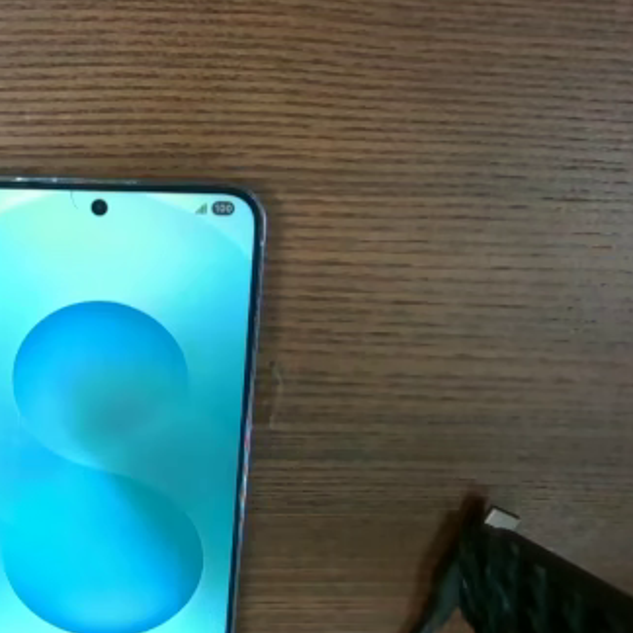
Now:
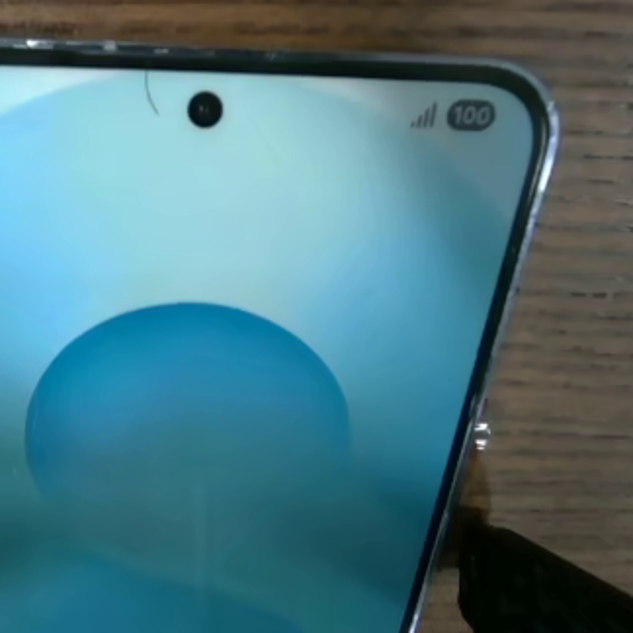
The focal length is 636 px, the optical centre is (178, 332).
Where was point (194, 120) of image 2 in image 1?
[94, 212]
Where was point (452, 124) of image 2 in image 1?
[214, 212]
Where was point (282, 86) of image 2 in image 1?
[135, 196]
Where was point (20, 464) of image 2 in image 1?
[9, 395]
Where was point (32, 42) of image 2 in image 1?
[19, 178]
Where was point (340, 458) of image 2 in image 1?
[185, 389]
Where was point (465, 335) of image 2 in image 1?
[242, 317]
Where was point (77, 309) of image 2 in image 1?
[40, 305]
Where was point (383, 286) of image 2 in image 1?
[195, 291]
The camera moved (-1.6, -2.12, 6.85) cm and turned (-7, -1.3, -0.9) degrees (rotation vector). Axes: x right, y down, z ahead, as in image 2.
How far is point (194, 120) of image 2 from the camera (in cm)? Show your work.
Match in image 1: (94, 212)
Lens distortion: small
With the camera's turn undone = (94, 212) rotated by (7, 1.3, 0.9) degrees = (109, 128)
Disparity in x = 109 - 194 = -85 px
Pixels from centre = 109 - 178 = -69 px
Depth = (focal length * move right - pixels from centre * move ahead) / disparity = (636 * (-1.6) - (-69) * 6.85) / (-85) = (-1017.6 - (-472.65)) / (-85) = -544.95 / (-85) = 6.4 cm
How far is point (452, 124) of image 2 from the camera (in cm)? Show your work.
Match in image 1: (214, 212)
Lens distortion: small
With the camera's turn undone = (214, 212) rotated by (7, 1.3, 0.9) degrees = (232, 130)
Disparity in x = 232 - 452 = -220 px
Pixels from centre = 232 - 178 = 54 px
Depth = (focal length * move right - pixels from centre * move ahead) / disparity = (636 * (-1.6) - 54 * 6.85) / (-220) = (-1017.6 - 369.9) / (-220) = -1387.5 / (-220) = 6.3 cm
